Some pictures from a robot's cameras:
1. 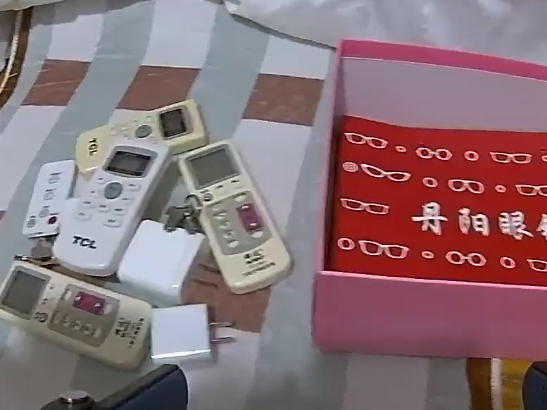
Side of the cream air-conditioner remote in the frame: left.
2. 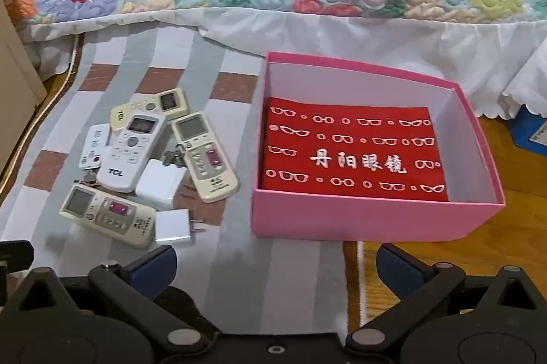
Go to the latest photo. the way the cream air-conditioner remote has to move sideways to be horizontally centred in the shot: right.
